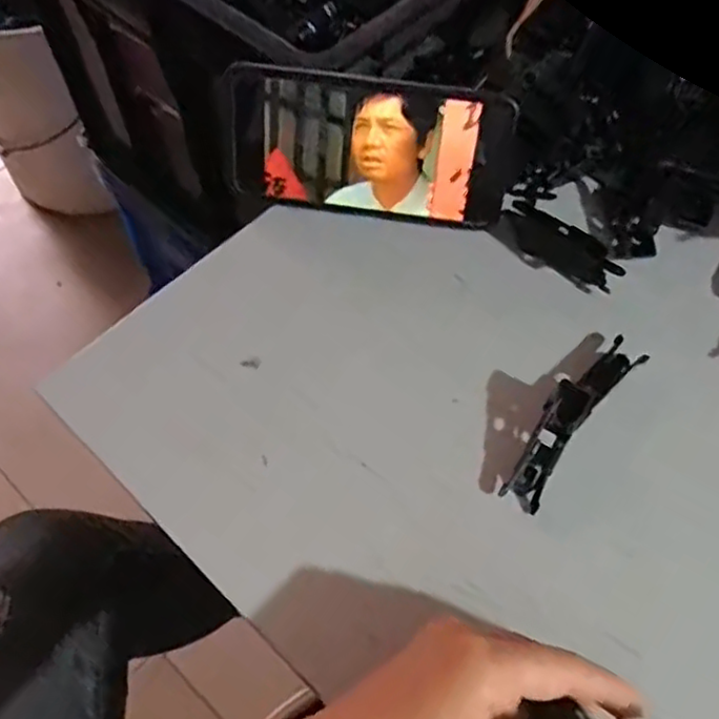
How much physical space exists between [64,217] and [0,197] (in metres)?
0.199

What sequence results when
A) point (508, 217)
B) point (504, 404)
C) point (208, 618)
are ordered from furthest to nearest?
point (208, 618), point (508, 217), point (504, 404)

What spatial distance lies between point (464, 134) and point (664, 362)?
6.70 inches

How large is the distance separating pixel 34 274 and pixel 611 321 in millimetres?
996

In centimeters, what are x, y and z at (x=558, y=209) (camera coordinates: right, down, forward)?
(12.6, -9.5, 44.6)

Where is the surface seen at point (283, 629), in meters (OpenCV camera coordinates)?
(-0.034, 0.122, 0.320)

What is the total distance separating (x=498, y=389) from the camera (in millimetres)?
388

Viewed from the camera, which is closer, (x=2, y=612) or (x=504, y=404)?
(x=504, y=404)

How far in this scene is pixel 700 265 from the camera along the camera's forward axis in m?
0.425

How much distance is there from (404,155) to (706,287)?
7.60 inches

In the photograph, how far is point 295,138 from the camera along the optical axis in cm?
42.3

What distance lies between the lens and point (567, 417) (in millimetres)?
353

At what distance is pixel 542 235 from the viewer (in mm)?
426

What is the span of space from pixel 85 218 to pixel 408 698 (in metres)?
1.010

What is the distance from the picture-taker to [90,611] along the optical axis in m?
0.457

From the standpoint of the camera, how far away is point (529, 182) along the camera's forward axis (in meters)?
0.460

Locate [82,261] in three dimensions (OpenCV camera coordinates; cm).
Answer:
(-43.6, -15.5, 111.4)

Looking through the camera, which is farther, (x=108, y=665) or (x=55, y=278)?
(x=55, y=278)

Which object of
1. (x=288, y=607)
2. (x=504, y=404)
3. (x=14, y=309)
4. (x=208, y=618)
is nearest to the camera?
(x=288, y=607)

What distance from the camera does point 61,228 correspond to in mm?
1109

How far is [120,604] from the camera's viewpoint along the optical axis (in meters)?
0.469

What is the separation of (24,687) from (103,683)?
0.054 m

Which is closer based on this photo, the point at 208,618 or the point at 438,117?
the point at 438,117
